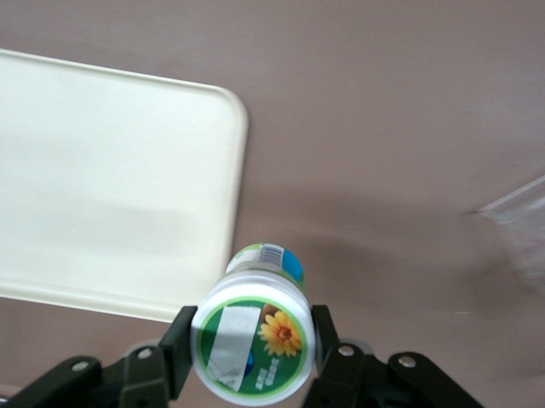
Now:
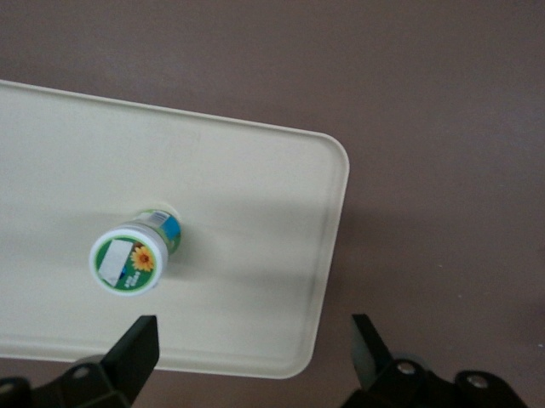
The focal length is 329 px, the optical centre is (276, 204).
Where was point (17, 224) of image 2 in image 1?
out of view
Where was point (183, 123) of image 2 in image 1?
[90, 78]
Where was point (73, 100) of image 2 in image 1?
out of view
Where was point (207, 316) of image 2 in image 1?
[124, 264]
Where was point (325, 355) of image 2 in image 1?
hidden
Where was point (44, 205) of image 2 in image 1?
out of view
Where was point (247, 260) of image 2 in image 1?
[158, 211]
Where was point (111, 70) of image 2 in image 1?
[20, 25]
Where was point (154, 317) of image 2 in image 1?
on the gripper
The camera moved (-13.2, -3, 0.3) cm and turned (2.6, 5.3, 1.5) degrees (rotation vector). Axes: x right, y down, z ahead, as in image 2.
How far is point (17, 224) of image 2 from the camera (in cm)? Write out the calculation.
In image 1: out of view, so can't triangulate
Estimated depth ≈ 31.4 cm
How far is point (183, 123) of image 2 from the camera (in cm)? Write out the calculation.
In image 1: (90, 78)
Lens distortion: small
Without the rotation = (90, 78) rotated by (-2.6, -5.3, -1.5) degrees = (48, 93)
Shift in x = 48 − 183 = -135 px
Pixels from centre = 48 − 276 = -228 px
Depth = (focal length × move right − pixels from centre × move ahead) ÷ shift = (329 × (-13.2) − (-228) × 0.3) ÷ (-135) = (-4342.8 − (-68.4)) ÷ (-135) = -4274.4 ÷ (-135) = 31.7 cm
